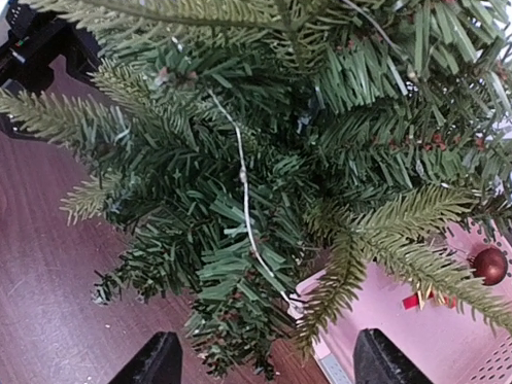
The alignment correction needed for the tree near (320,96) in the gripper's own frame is 2.2 centimeters right and 5.6 centimeters up.
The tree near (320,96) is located 9.7 centimeters from the end effector's fingertips.
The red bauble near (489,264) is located 38.6 centimeters from the end effector's fingertips.
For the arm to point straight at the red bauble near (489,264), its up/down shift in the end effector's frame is 16.7 centimeters down.
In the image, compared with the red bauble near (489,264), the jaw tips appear lower.
